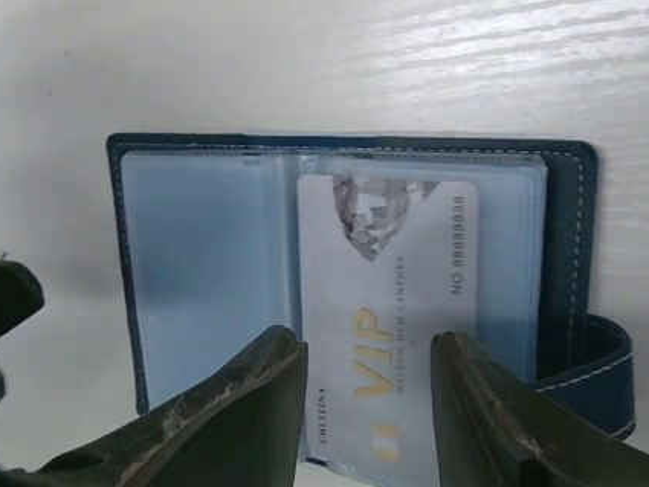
Which of the point at (43,188) and the point at (443,132) is the camera farther from? The point at (43,188).
Which of the point at (103,67) and the point at (646,19) is the camera farther from? The point at (103,67).
Which of the point at (295,49) and the point at (148,327) is the camera farther from? The point at (148,327).
I need to know: is the point at (286,290) over 14 centimetres from the camera? Yes.
Length of the straight line joining the point at (646,19) and the point at (286,290) (cm)? No need to be exact. Don't use digits. Twelve centimetres.
Could you work out the distance between the point at (103,67) and the point at (148,327) (cm)? No need to be exact. Don't use digits. Nine centimetres.
The point at (43,188) is how far from the point at (443,132) (cm)? No need to be exact. Don't use digits. Sixteen centimetres.
